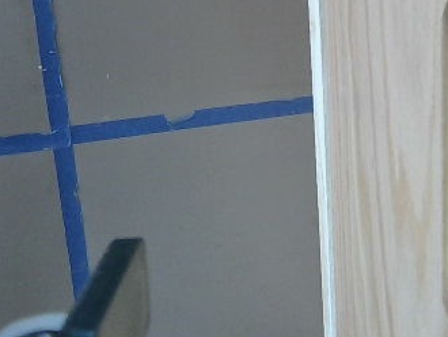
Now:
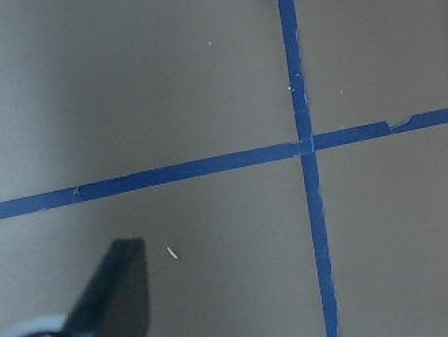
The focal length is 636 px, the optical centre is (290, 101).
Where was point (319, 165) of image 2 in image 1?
[77, 161]
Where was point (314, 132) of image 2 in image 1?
[71, 122]
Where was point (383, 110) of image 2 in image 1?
[160, 102]
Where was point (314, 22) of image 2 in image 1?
out of view
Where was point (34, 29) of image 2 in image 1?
out of view
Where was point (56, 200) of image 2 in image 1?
out of view
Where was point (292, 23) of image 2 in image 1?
out of view
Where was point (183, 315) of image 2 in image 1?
out of view
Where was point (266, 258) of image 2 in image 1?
[6, 270]
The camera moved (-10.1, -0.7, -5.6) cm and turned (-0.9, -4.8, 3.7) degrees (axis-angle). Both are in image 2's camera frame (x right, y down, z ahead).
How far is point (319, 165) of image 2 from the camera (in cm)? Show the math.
Match in image 1: (77, 161)
Lens distortion: small
Corrected for the turn = (77, 161) rotated by (0.9, 4.8, -3.7) degrees = (139, 161)
Shift in x = 139 - 319 = -180 px
Pixels from centre = 139 - 290 = -151 px
Depth = (focal length × move right - pixels from centre × move ahead) / shift = (636 × (-10.1) - (-151) × (-5.6)) / (-180) = (-6423.6 - 845.6) / (-180) = -7269.2 / (-180) = 40.4 cm
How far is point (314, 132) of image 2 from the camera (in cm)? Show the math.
Match in image 1: (71, 122)
Lens distortion: small
Corrected for the turn = (71, 122) rotated by (0.9, 4.8, -3.7) degrees = (131, 124)
Shift in x = 131 - 314 = -183 px
Pixels from centre = 131 - 290 = -159 px
Depth = (focal length × move right - pixels from centre × move ahead) / shift = (636 × (-10.1) - (-159) × (-5.6)) / (-183) = (-6423.6 - 890.4) / (-183) = -7314 / (-183) = 40.0 cm
